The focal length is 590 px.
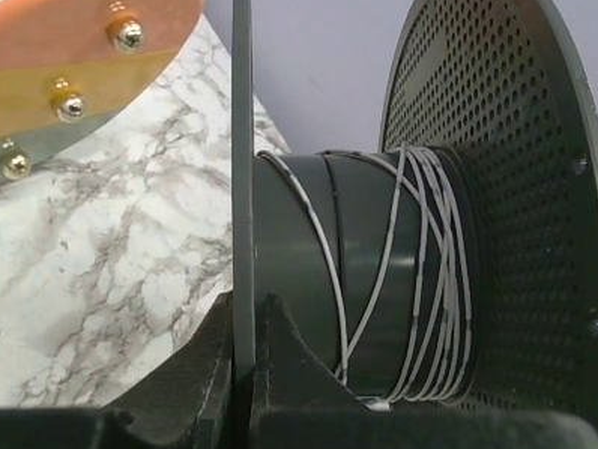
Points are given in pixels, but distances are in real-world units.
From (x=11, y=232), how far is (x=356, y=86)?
1.810 ft

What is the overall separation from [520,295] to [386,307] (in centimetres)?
3.6

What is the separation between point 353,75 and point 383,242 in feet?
2.45

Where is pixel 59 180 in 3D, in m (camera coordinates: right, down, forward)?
(-0.223, -0.041, 0.540)

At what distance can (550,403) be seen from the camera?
121 mm

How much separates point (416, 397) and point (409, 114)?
10.3 cm

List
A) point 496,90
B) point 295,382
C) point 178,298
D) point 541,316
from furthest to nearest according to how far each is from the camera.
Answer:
1. point 178,298
2. point 496,90
3. point 541,316
4. point 295,382

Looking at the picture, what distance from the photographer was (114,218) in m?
0.57

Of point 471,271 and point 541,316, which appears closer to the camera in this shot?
point 541,316

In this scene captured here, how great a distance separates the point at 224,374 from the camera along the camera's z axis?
0.298 feet

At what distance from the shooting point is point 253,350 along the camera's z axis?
0.10m

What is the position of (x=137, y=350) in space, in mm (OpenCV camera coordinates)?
(-144, 112, 518)

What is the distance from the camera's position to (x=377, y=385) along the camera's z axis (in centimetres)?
16.3

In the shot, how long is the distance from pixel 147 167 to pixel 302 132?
344mm

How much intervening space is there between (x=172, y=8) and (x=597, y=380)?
36.0 centimetres

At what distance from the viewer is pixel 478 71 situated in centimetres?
15.8

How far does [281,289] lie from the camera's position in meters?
0.15

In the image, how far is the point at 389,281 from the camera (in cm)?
15.7

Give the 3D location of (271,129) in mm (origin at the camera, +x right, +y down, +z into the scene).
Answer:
(-43, -143, 891)

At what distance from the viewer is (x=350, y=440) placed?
0.03 meters

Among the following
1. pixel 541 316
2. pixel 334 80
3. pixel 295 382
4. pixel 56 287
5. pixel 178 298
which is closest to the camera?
pixel 295 382

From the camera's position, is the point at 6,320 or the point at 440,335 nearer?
the point at 440,335

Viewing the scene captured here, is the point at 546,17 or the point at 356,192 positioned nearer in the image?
the point at 546,17
